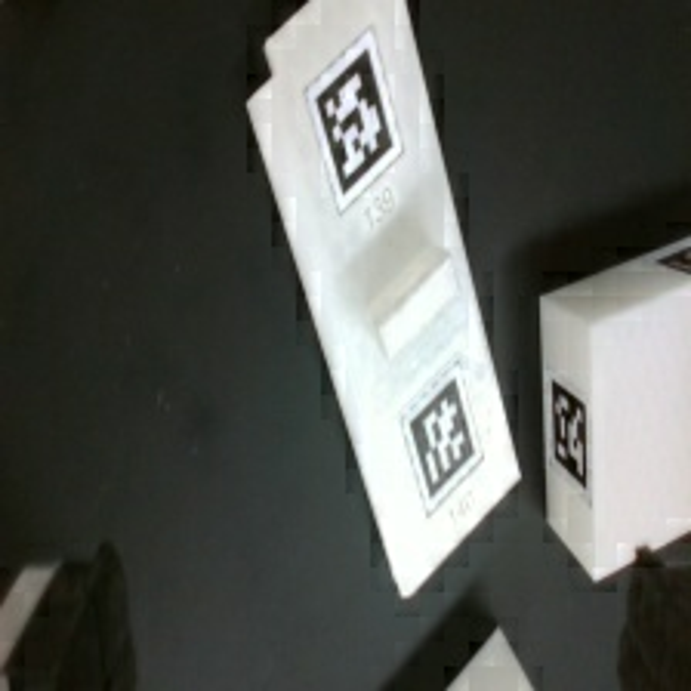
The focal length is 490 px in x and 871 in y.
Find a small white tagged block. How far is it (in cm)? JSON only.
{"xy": [343, 124], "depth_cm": 16.1}
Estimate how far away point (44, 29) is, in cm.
14.9
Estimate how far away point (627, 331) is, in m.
0.176
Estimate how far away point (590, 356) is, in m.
0.174
